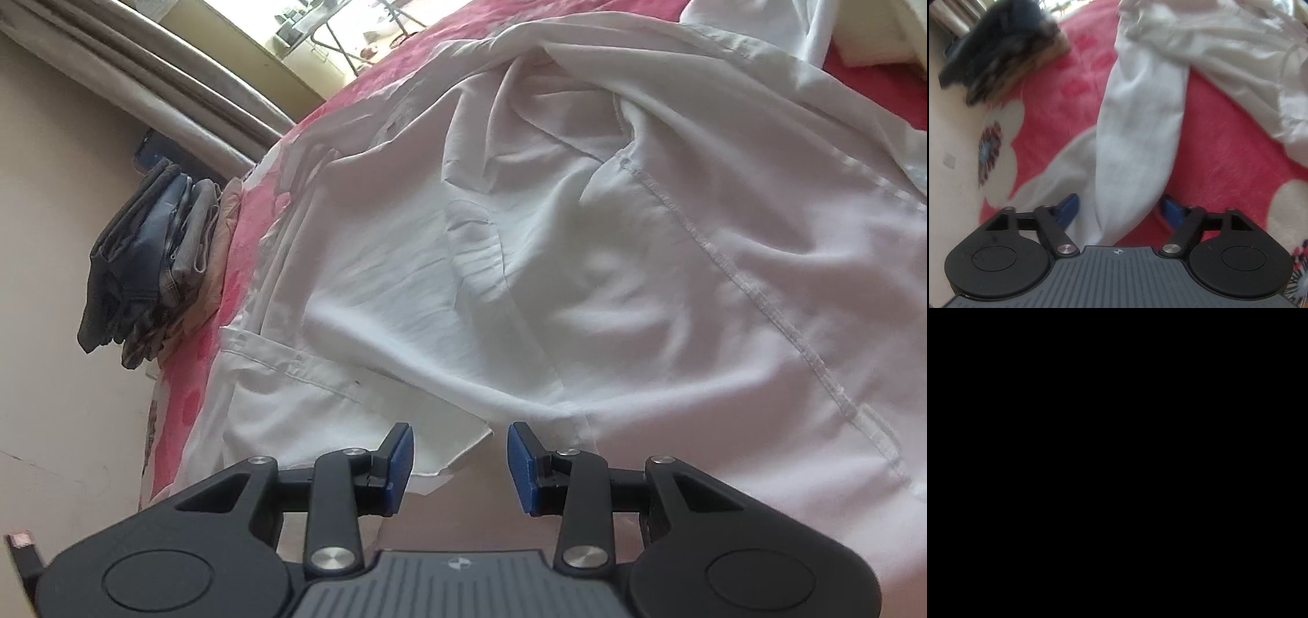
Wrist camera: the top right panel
- Length of the straight line joining the spot at pixel (1052, 134) and the spot at pixel (1089, 226)? In cm, please. Number only.
= 13.2
- Is the pink blanket at (1225, 161) nearer than 8.5cm to the camera or not?
= no
- How far is the spot at pixel (1182, 213) from me, looking through this camera? In cm, please. Number only.
= 9.9
